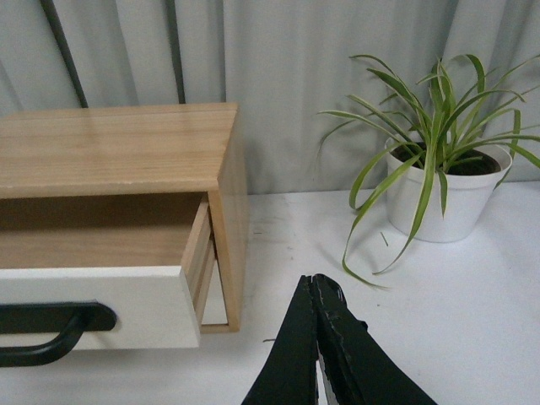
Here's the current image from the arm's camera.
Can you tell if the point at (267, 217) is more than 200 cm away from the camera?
no
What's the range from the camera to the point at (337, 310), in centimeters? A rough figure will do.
8 cm
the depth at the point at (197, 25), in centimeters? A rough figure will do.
49 cm
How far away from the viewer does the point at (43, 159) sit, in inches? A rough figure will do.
14 in
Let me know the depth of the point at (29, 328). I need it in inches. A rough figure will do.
9 in
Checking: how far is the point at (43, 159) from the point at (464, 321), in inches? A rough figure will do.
21 in
